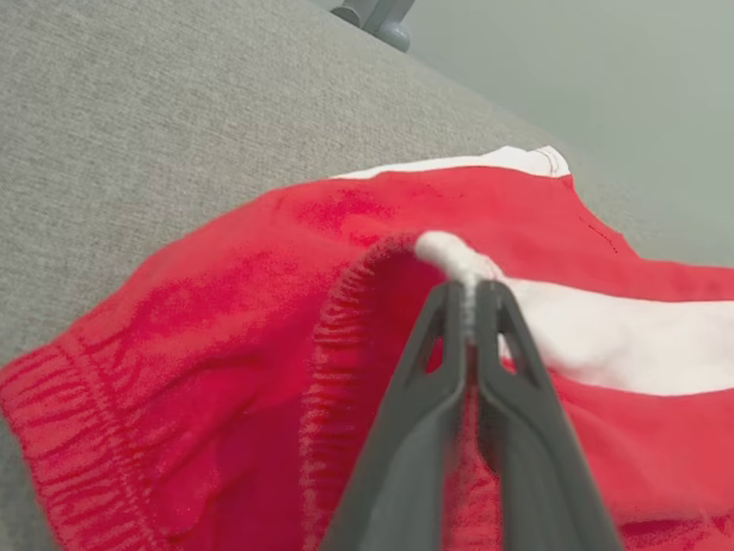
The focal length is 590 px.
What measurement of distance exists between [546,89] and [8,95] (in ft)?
2.177

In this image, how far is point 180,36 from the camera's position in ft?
0.787

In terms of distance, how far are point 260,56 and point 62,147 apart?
105 mm

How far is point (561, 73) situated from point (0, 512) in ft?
2.385

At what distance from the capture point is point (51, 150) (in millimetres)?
180

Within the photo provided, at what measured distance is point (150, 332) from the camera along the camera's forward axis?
0.154 meters

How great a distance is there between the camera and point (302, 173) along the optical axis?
22.9cm

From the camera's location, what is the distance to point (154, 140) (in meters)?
0.202

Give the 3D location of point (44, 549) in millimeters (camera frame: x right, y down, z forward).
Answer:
(-66, 57, 129)

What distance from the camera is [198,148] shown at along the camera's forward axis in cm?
21.0

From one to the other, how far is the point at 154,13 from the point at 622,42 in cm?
60.6

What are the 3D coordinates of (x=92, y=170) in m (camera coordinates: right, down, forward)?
(-0.080, -0.031, 0.184)

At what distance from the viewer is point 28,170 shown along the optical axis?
0.568ft

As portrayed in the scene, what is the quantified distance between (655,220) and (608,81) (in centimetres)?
39.4

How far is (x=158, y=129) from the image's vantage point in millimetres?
205

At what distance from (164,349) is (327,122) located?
0.139 meters

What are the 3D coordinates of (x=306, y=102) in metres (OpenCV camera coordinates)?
(-0.025, -0.075, 0.257)

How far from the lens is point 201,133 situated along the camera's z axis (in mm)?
215
